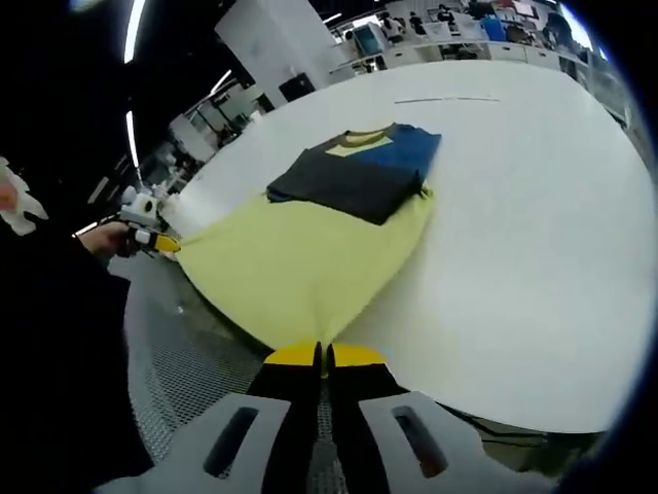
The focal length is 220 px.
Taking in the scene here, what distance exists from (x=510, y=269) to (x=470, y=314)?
60 millimetres

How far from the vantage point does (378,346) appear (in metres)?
0.174

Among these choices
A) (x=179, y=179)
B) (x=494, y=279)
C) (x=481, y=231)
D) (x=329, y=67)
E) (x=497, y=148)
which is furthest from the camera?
(x=179, y=179)

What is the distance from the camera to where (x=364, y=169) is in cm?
30.1

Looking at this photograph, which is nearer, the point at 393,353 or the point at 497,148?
the point at 393,353

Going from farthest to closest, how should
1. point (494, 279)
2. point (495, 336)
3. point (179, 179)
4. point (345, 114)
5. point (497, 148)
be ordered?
1. point (179, 179)
2. point (345, 114)
3. point (497, 148)
4. point (494, 279)
5. point (495, 336)

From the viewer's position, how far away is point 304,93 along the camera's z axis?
7.519ft

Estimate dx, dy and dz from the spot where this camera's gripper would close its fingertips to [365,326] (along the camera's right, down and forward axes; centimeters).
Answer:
(2.7, 1.8, 6.4)

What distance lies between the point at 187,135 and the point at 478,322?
6.576m

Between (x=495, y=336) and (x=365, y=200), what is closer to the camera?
(x=495, y=336)

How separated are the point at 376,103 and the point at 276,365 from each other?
667mm

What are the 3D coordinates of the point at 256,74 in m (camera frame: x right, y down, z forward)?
(-1.056, -2.696, 2.474)

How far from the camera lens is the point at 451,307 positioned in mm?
160

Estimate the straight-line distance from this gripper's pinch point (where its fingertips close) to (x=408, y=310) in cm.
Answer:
8.2

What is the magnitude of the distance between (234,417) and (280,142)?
78.1cm

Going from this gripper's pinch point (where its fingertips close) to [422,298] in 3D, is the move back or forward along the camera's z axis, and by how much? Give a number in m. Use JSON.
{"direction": "forward", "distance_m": 0.052}

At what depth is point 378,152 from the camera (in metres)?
0.322

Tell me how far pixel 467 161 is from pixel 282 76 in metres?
3.246

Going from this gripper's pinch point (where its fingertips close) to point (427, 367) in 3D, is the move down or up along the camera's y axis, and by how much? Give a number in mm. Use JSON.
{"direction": "down", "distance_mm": 41}

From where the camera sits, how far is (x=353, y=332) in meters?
0.193

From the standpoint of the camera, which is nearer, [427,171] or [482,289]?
[482,289]

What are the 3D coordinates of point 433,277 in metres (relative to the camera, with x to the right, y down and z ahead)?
(0.102, 0.028, 0.185)

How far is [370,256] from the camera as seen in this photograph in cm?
21.1

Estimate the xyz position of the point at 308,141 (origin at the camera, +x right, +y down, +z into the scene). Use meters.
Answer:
(-0.043, -0.296, 0.556)

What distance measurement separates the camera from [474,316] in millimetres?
144

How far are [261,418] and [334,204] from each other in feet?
0.850

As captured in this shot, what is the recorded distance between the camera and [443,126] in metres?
0.314
